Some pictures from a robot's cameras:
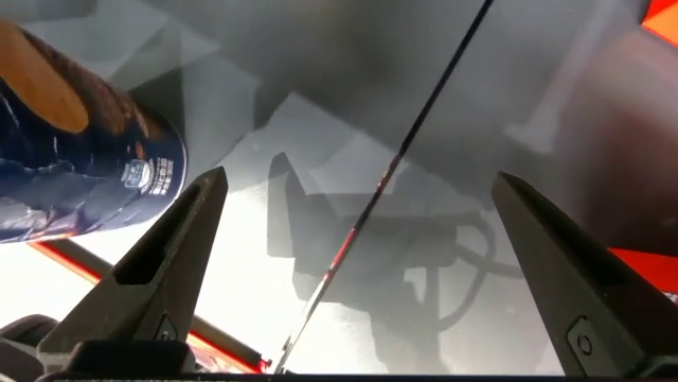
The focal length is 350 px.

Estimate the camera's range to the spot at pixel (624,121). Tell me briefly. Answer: Close to 19.4 centimeters.
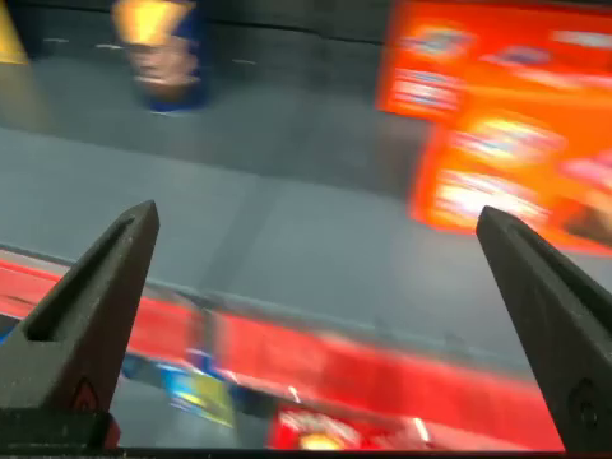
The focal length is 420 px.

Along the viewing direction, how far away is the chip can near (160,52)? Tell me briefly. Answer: 36.5 centimeters or so.
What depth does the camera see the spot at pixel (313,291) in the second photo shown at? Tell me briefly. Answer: Roughly 24.8 centimeters.
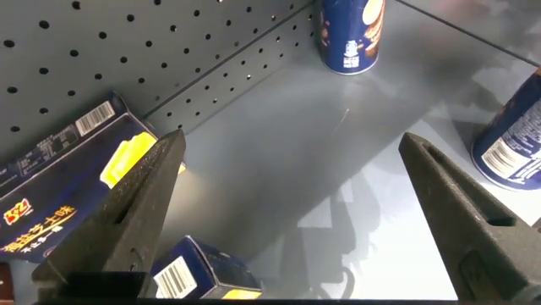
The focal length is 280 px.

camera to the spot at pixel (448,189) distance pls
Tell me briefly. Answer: It's 9.0 centimeters away.
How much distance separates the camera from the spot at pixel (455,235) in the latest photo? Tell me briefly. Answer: I'd estimate 8.6 centimeters.
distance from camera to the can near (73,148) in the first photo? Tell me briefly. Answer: The depth is 9.5 centimeters.
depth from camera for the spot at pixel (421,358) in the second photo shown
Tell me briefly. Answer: I'd estimate 22.3 centimeters.
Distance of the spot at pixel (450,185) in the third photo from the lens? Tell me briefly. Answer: Roughly 9.0 centimeters.
